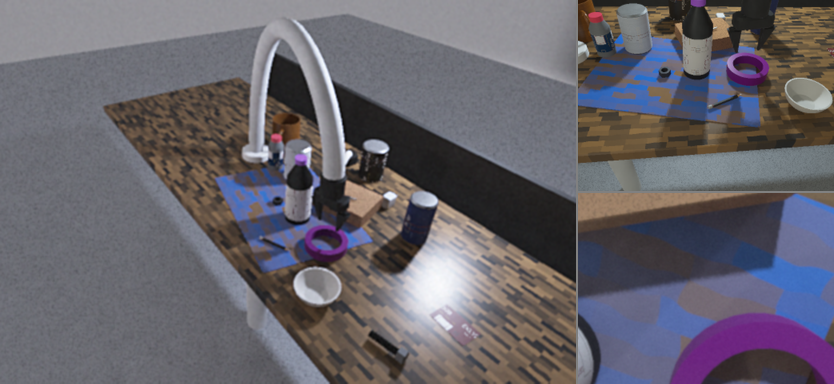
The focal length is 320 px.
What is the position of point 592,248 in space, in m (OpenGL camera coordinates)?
(-0.064, 0.023, -0.180)

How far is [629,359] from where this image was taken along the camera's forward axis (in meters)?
0.188

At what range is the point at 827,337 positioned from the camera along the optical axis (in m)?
0.192

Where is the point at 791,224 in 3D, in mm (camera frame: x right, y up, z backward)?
(48, 36, -182)

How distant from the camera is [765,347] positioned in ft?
0.539

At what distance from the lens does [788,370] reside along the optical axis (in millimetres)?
191

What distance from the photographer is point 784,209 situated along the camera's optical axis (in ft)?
0.592

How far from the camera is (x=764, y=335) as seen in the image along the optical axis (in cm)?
16.4

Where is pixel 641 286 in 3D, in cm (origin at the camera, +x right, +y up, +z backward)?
(-3.7, 0.1, -18.3)

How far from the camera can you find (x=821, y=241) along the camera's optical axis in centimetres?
18.3

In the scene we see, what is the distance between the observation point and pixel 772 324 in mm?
163

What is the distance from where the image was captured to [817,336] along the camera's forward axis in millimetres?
164
